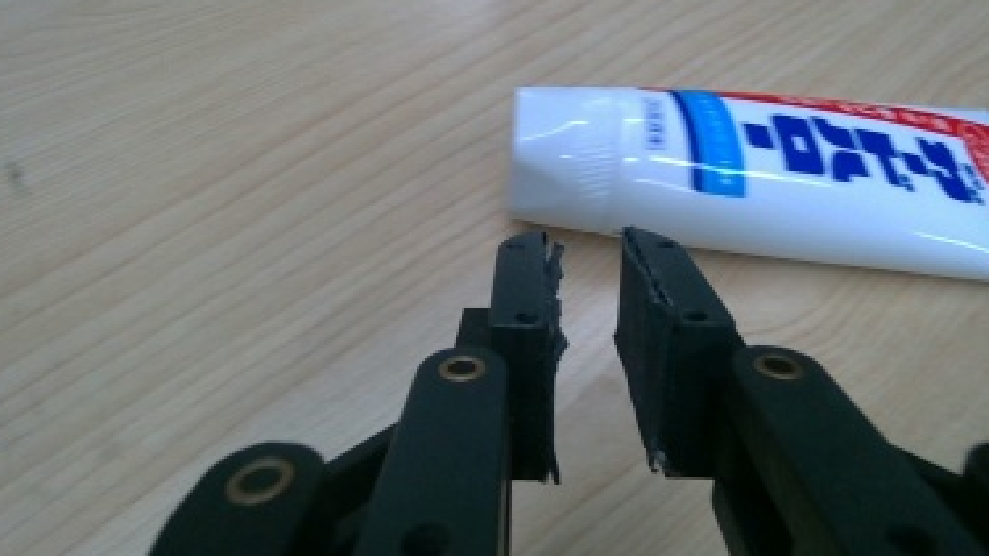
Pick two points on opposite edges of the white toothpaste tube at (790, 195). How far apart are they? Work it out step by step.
Physical size ≈ 4.4 cm
Opposite edges: (783, 257), (802, 98)
Size in the image = √((802 - 783)² + (257 - 98)²) = 160 px
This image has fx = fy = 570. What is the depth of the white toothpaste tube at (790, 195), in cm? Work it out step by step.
Distance = focal length × physical size / size in the image = 570 × 4.4 / 160 = 15.7 cm
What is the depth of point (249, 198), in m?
0.17
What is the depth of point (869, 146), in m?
0.15
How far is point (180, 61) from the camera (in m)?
0.20
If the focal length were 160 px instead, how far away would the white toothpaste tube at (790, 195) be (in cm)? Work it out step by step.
Distance = focal length × physical size / size in the image = 160 × 4.4 / 160 = 4.4 cm
